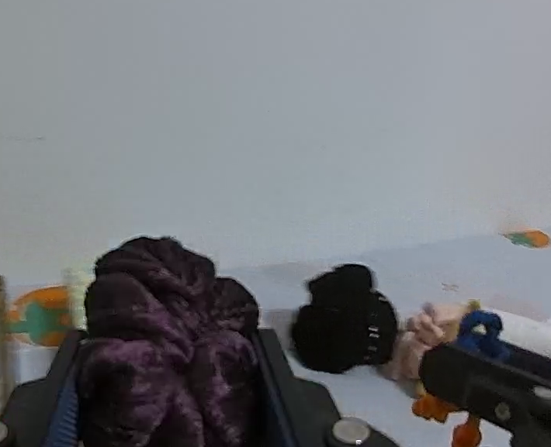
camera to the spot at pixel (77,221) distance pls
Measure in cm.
The spot at pixel (77,221) sits about 37.8 cm away.
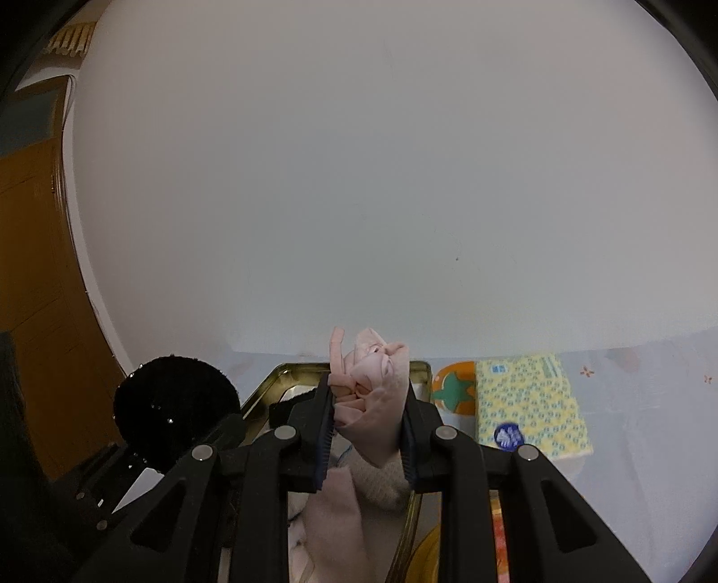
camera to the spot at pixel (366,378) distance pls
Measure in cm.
The spot at pixel (366,378) sits about 10.1 cm away.
